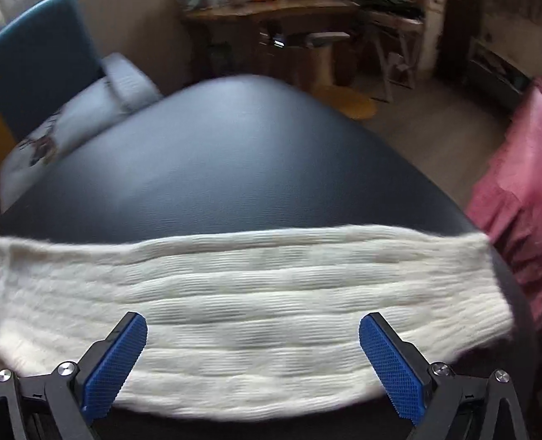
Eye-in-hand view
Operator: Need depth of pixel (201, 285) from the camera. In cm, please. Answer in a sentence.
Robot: The estimated depth of pixel (201, 285) from the camera is 14.8 cm.
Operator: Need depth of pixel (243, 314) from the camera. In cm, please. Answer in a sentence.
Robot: The estimated depth of pixel (243, 314) from the camera is 13.7 cm.
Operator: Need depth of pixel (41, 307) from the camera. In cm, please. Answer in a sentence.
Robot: The estimated depth of pixel (41, 307) from the camera is 13.6 cm.
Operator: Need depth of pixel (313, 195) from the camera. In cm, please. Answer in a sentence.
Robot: The estimated depth of pixel (313, 195) from the camera is 18.9 cm.
